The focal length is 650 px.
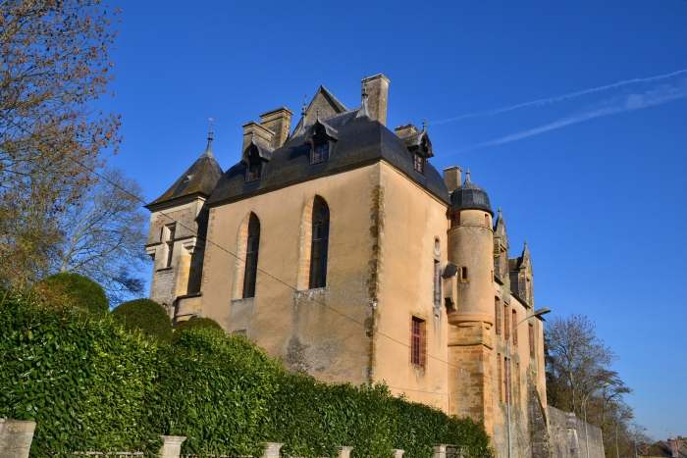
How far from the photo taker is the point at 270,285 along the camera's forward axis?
73.5 feet

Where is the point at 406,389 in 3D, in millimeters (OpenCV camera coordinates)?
(1983, 5043, 20391)

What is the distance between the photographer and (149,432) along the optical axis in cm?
1074

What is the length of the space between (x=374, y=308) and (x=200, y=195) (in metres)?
10.8

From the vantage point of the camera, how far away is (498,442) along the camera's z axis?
23906 mm

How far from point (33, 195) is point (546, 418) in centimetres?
2583

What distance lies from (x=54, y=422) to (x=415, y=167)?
1648 centimetres

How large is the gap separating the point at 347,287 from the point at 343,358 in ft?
7.13

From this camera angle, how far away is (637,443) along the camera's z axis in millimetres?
69500

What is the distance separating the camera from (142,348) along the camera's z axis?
11055 millimetres

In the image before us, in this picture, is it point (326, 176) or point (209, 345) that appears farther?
point (326, 176)

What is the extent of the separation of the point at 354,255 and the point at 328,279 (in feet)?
4.01

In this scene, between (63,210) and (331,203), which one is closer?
(63,210)

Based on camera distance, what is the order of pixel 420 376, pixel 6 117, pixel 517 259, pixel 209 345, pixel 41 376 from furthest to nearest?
1. pixel 517 259
2. pixel 420 376
3. pixel 209 345
4. pixel 6 117
5. pixel 41 376

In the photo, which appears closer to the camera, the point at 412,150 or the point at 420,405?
the point at 420,405

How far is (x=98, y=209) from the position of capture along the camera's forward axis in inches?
1156

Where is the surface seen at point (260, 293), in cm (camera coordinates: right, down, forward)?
(-287, 224, 2253)

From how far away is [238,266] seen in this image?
2375 cm

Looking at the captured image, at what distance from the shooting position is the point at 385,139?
21.7 m

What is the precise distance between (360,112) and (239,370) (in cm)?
1352

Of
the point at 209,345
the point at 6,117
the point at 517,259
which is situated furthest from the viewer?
the point at 517,259

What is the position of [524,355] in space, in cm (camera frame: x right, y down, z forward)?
(883, 617, 3173)

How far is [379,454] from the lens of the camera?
52.8 feet
